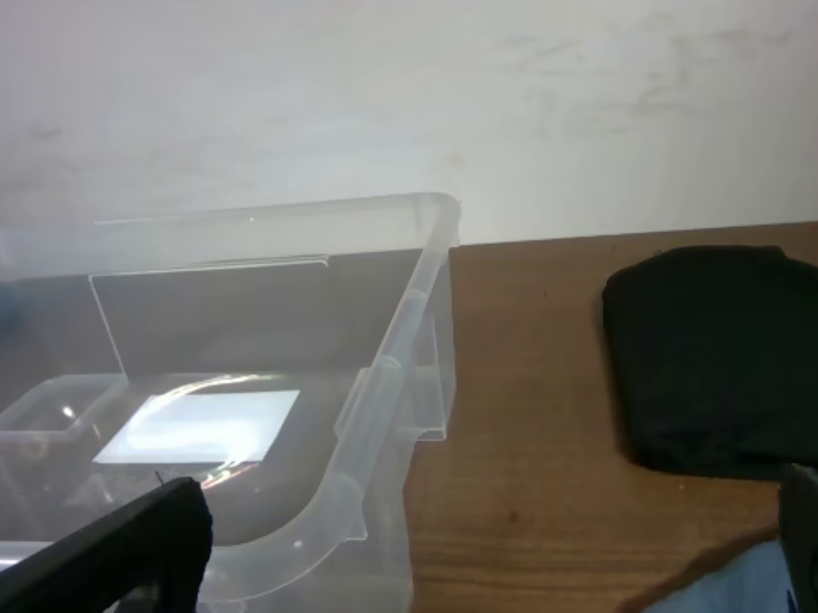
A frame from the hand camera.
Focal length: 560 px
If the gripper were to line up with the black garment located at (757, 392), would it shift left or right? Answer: Right.
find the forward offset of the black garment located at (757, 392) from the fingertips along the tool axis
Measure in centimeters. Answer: Approximately 20.3 cm.
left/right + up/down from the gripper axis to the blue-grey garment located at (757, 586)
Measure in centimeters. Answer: 11.8 cm to the right, then 12.8 cm down.
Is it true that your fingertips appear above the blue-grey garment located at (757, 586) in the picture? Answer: Yes.
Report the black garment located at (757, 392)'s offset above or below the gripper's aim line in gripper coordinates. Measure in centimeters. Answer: 11.1 cm down.
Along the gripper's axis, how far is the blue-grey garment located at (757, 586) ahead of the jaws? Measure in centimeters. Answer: Approximately 8.6 cm.
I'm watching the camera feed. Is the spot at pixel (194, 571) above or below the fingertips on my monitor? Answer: Below.
